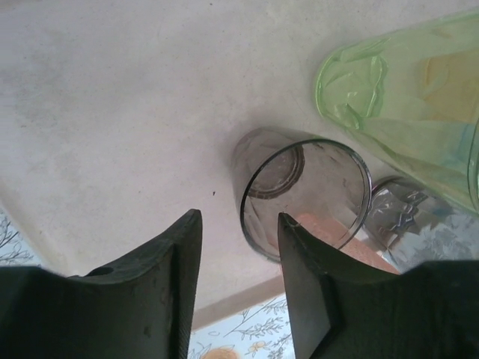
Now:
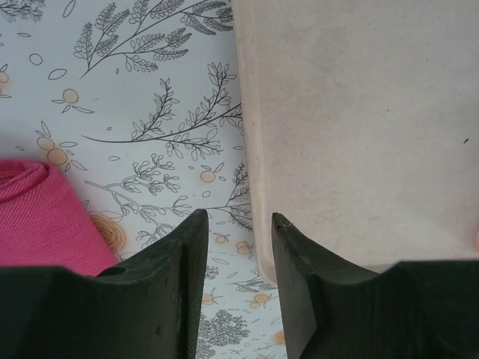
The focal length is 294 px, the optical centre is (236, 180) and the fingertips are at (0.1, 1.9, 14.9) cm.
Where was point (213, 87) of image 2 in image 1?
out of view
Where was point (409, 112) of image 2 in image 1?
[157, 188]
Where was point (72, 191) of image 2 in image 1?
out of view
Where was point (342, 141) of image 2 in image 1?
[120, 222]
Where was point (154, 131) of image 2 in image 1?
out of view
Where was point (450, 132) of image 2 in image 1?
[198, 191]
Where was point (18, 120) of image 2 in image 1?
out of view
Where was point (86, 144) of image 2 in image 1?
out of view
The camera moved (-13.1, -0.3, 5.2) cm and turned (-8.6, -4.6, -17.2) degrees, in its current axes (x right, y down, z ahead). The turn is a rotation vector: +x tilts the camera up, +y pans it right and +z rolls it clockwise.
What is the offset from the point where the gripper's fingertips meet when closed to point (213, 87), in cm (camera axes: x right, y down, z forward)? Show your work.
Match in image 1: out of view, so can't triangulate
Depth ≈ 15.7 cm
Right of the camera = (x - centre x) · depth / focal length = (213 - 236) · 15.7 / 294 = -1.2 cm
Down from the camera = (y - centre y) · depth / focal length = (87 - 180) · 15.7 / 294 = -5.0 cm
From the fingertips = (right, down, depth) - fingertips = (-1.2, -5.0, 15.7) - (0.1, 1.9, 14.9) = (-1.3, -6.9, 0.8) cm
Is that point where the fingertips would close? no
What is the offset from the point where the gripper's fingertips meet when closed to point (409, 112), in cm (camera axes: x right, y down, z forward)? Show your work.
Match in image 1: (157, 188)
Lens distortion: small
With the camera's turn undone = (157, 188) rotated by (8.6, 4.6, 17.2) degrees = (188, 124)
Disparity in x = 188 - 409 = -221 px
Pixels from centre = 188 - 236 = -48 px
Depth = (focal length · move right - pixels from centre · move ahead) / disparity = (294 · (-13.1) - (-48) · 5.2) / (-221) = (-3851.4 - (-249.6)) / (-221) = -3601.8 / (-221) = 16.3 cm
Right of the camera = (x - centre x) · depth / focal length = (409 - 236) · 16.3 / 294 = 9.6 cm
Down from the camera = (y - centre y) · depth / focal length = (112 - 180) · 16.3 / 294 = -3.8 cm
From the fingertips = (right, down, depth) - fingertips = (9.6, -3.8, 16.3) - (0.1, 1.9, 14.9) = (9.5, -5.7, 1.4) cm
Is that point where the fingertips would close? no
